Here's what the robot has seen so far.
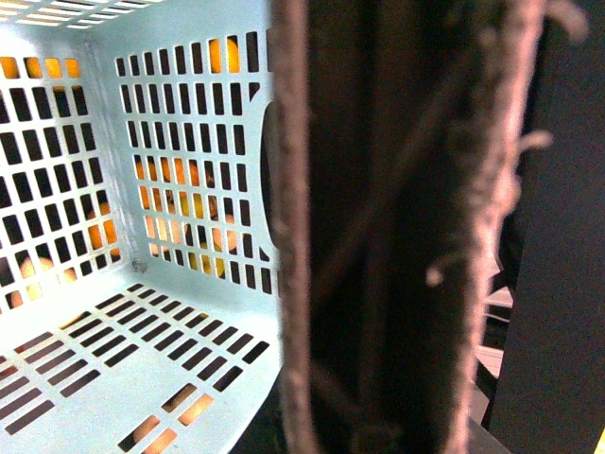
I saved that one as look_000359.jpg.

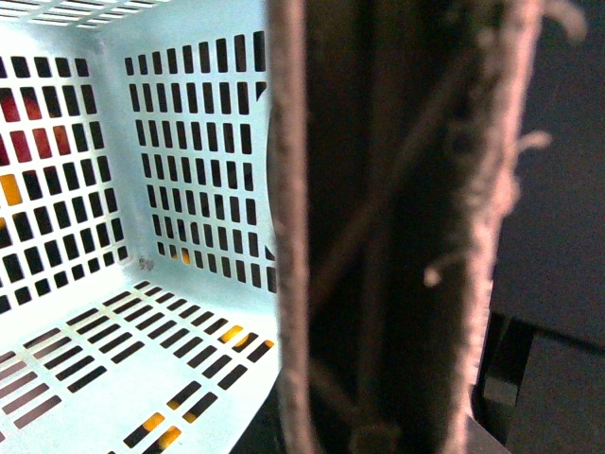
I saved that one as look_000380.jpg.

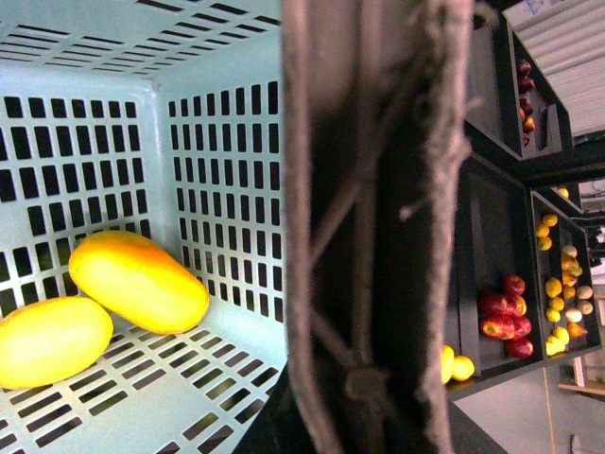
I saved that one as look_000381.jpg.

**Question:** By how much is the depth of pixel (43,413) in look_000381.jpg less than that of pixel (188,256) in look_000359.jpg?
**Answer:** 3 inches

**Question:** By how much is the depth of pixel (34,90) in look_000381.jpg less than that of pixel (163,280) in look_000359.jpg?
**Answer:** 3 inches

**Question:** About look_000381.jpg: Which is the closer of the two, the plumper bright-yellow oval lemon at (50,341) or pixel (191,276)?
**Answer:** the plumper bright-yellow oval lemon at (50,341)

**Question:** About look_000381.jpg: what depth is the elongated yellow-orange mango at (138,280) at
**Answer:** 11 inches

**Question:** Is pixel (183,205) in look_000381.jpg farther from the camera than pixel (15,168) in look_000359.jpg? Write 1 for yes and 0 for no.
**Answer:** 1

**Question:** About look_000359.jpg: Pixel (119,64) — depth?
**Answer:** 11 inches

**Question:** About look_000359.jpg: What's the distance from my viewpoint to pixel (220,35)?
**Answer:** 10 inches

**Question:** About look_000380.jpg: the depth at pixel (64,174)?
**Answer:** 11 inches

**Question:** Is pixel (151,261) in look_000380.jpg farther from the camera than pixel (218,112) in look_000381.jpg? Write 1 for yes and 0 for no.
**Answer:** 1

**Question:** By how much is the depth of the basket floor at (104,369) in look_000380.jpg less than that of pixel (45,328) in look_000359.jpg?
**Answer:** 2 inches

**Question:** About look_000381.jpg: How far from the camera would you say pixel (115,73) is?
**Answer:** 11 inches

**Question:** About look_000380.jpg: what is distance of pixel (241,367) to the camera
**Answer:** 11 inches

